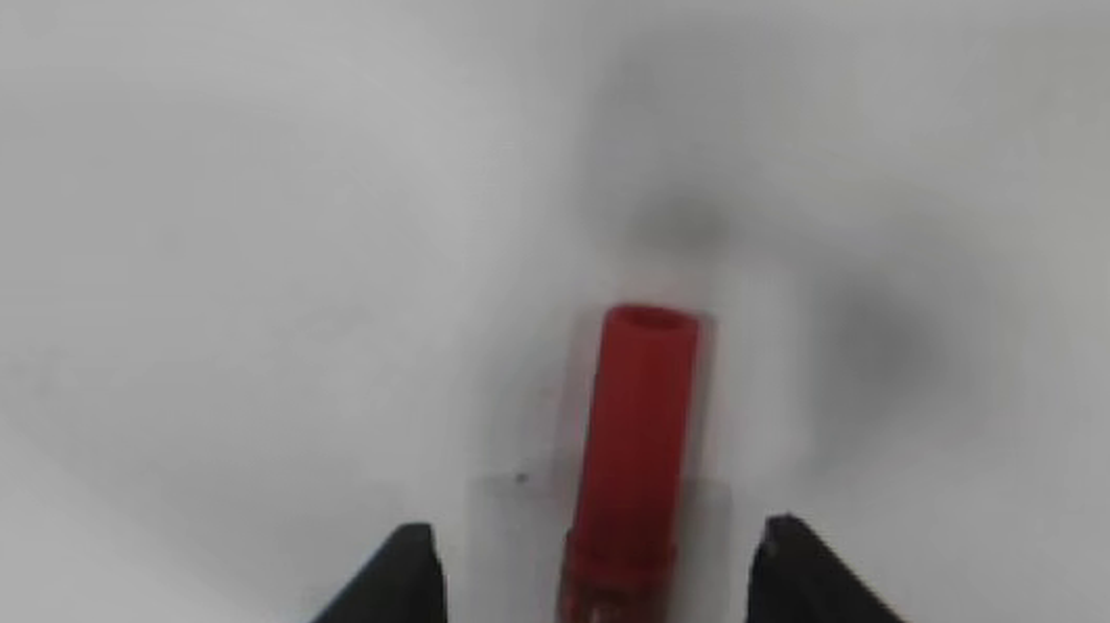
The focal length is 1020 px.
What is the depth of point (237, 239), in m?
0.130
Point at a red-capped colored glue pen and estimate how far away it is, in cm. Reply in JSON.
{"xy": [621, 542], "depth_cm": 12.4}
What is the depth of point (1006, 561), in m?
0.137
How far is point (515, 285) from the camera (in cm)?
13.0
